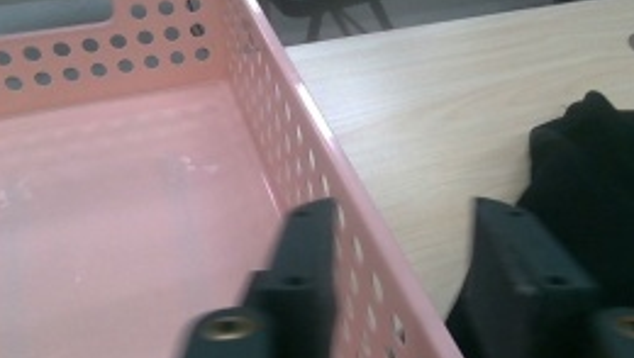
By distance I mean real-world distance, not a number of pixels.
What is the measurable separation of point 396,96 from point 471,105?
0.049 m

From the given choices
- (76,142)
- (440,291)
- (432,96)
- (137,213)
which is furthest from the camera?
(432,96)

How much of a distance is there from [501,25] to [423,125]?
15.2cm

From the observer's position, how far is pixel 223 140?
0.305 m

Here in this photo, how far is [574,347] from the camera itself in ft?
0.236

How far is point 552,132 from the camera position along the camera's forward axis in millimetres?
304

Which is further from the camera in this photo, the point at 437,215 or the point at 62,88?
the point at 62,88

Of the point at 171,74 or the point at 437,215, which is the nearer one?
the point at 437,215

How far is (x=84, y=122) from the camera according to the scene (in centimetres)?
31.6

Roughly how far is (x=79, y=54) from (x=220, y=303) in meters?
0.177

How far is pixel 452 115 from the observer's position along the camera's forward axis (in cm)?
32.8

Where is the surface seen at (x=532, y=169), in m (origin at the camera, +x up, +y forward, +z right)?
(0.006, 0.290, 0.121)

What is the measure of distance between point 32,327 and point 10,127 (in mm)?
140

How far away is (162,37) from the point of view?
1.057ft

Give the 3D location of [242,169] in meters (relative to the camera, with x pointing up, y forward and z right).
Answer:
(0.005, 0.288, -0.039)

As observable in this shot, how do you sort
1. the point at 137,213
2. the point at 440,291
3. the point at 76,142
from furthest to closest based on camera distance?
1. the point at 76,142
2. the point at 137,213
3. the point at 440,291

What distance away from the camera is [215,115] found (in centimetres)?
32.1

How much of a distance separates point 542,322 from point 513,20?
400 mm

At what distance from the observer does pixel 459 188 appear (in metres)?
0.281

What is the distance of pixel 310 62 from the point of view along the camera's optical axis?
1.215 feet

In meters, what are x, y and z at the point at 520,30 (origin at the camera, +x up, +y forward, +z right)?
(0.116, 0.411, 0.160)

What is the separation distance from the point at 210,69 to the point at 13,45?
0.346 feet

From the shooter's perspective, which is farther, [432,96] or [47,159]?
[432,96]
